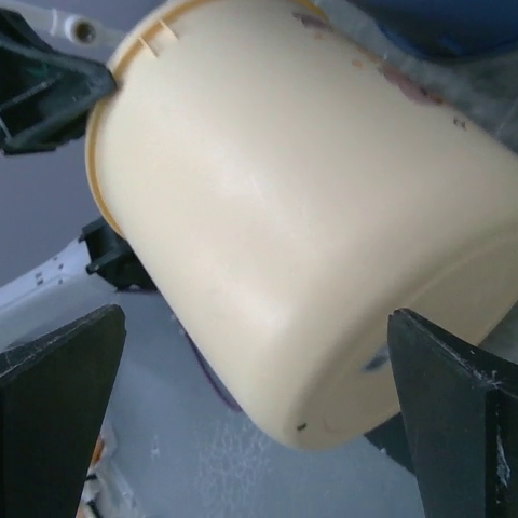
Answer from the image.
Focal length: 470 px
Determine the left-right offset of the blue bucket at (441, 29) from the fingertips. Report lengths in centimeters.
12.2 cm right, more or less.
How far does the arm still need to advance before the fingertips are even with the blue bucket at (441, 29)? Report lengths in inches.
The blue bucket at (441, 29) is 9.8 in ahead.
